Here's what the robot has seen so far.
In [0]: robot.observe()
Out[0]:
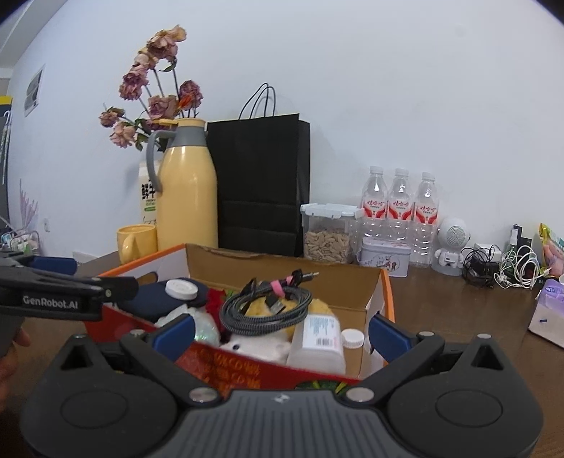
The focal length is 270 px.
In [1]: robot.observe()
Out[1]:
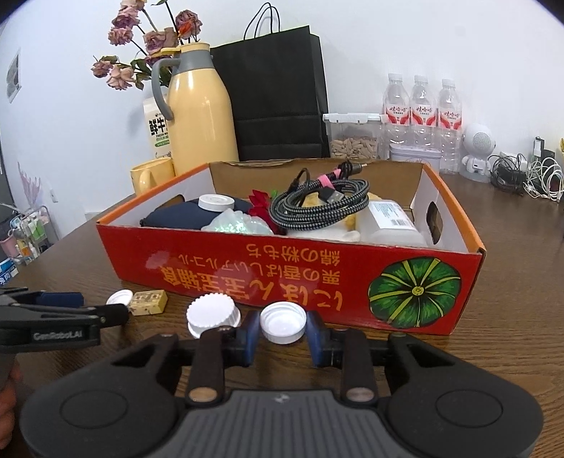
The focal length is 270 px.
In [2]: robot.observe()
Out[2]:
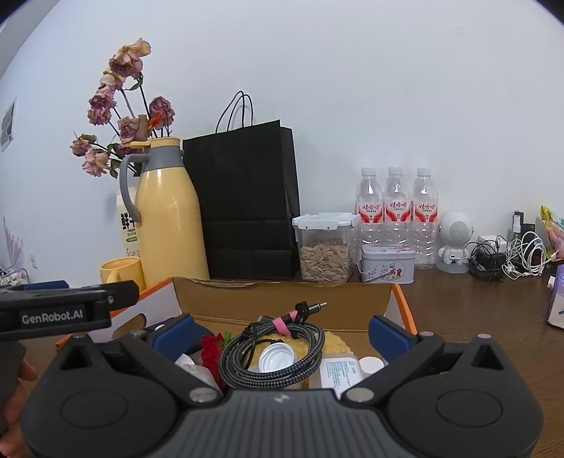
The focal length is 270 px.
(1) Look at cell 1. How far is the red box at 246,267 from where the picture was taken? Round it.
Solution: Around 18 centimetres.
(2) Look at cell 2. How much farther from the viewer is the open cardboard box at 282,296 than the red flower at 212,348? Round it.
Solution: Around 13 centimetres.
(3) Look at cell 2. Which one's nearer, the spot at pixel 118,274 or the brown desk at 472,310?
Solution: The brown desk at 472,310.
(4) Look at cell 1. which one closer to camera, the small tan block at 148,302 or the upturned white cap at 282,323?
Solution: The upturned white cap.
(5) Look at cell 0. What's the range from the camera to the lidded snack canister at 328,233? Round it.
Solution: Around 55 centimetres.
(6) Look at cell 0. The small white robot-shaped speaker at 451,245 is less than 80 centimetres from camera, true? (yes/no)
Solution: Yes.
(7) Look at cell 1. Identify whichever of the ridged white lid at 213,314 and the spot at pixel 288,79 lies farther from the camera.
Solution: The spot at pixel 288,79.
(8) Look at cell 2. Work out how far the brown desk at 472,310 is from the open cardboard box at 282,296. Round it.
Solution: Around 31 centimetres.
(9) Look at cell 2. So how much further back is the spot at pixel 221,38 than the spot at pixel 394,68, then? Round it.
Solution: Around 9 centimetres.
